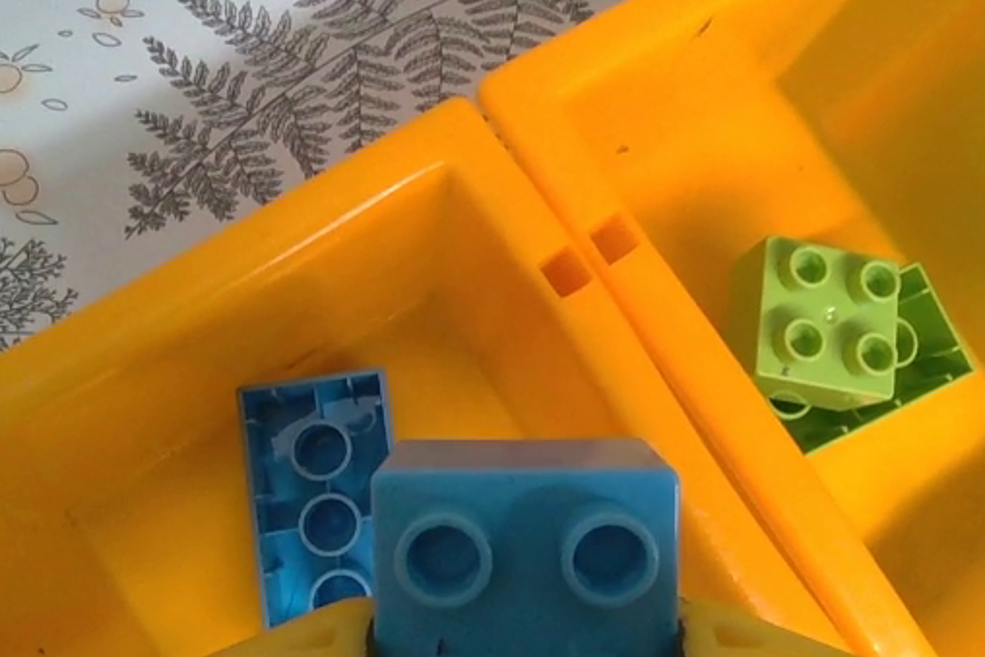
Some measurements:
Q1. Facing the camera, which way do I nudge the blue studded plastic brick at pixel (522,547) so it gets nearer the flat blue brick at pixel (311,479), my left or right?
A. left B. right
A1. B

Q2. If something were placed exactly halfway between the blue studded plastic brick at pixel (522,547) and the flat blue brick at pixel (311,479), would it appear to the right of the blue studded plastic brick at pixel (522,547)?
A. yes B. no
A2. B

Q3. Does `assert z(the blue studded plastic brick at pixel (522,547)) >= z(the flat blue brick at pixel (311,479))` pass, with z the distance along the camera's optical axis?
A. yes B. no
A3. B

Q4. Considering only the flat blue brick at pixel (311,479) and the blue studded plastic brick at pixel (522,547), is the blue studded plastic brick at pixel (522,547) in the foreground or the background?
A. the foreground B. the background
A4. A

